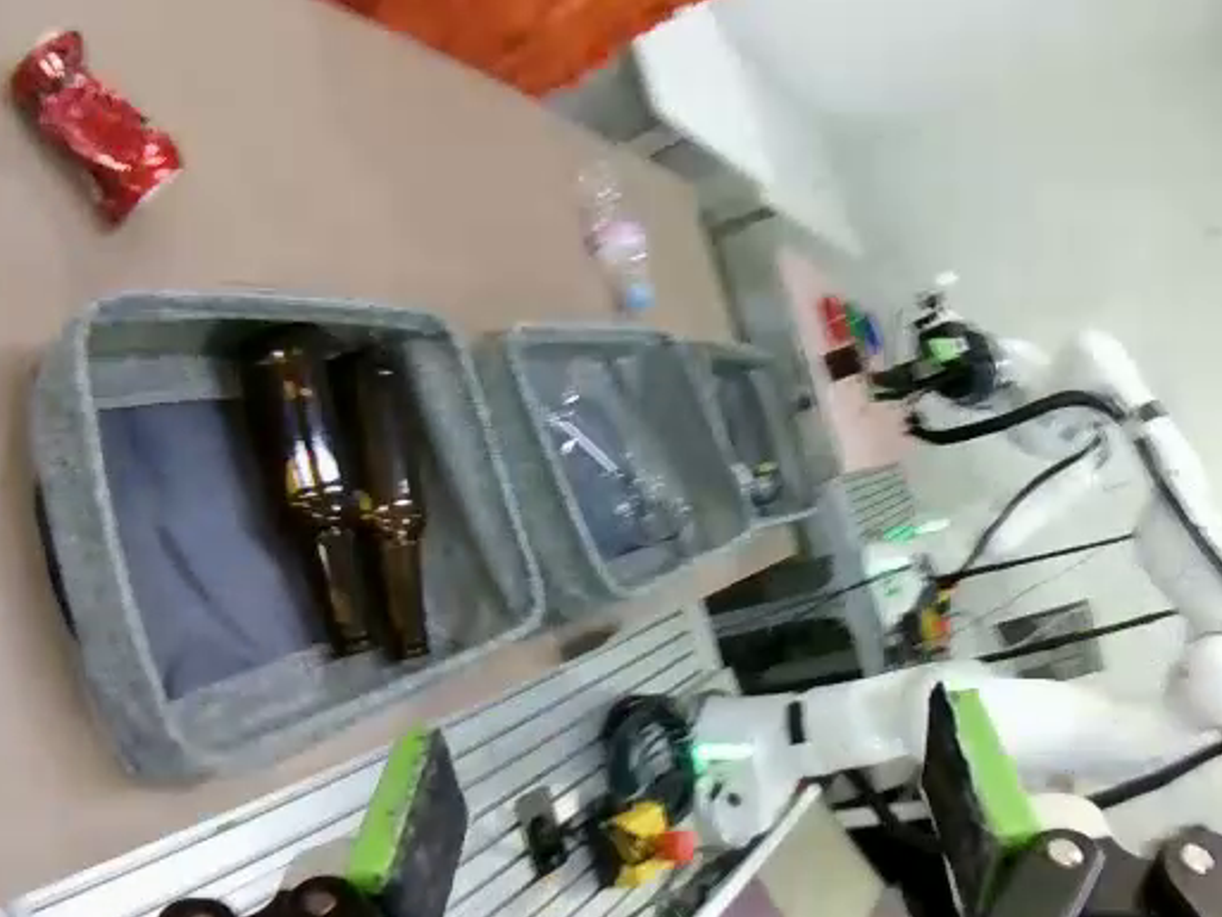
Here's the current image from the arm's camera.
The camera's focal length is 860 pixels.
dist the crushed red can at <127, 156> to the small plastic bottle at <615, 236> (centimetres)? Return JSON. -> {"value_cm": 60.4}
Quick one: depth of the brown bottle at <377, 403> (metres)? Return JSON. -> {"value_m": 0.513}
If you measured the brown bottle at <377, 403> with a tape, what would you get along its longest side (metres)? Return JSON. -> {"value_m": 0.189}
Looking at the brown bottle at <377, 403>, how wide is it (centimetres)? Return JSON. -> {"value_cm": 4.0}
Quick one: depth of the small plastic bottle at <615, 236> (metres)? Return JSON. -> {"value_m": 0.930}
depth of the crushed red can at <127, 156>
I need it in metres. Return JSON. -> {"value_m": 0.389}
